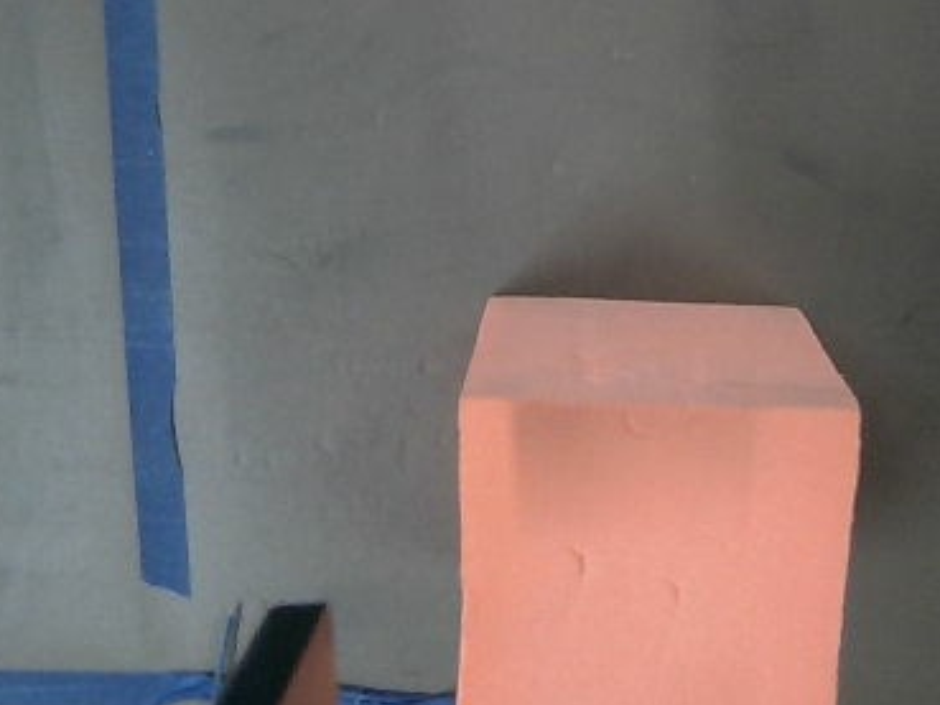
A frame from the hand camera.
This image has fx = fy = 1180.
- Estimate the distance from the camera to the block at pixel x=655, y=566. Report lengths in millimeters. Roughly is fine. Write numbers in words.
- one hundred eighty-one millimetres
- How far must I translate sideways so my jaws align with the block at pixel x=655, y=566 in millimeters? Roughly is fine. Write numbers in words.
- left: three millimetres
